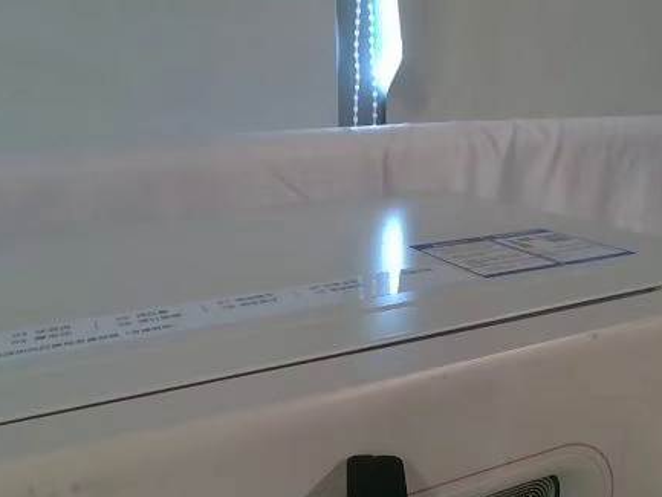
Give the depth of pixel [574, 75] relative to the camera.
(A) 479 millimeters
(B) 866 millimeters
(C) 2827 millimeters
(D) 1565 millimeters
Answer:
B
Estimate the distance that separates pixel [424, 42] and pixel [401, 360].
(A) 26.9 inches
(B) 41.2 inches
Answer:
A
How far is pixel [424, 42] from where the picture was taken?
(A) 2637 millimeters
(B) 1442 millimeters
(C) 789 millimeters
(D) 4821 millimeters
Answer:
C
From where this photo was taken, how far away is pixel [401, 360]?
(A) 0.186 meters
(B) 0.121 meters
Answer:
A
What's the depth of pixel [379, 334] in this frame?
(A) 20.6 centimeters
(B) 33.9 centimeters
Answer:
A
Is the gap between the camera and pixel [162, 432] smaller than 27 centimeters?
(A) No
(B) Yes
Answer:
B
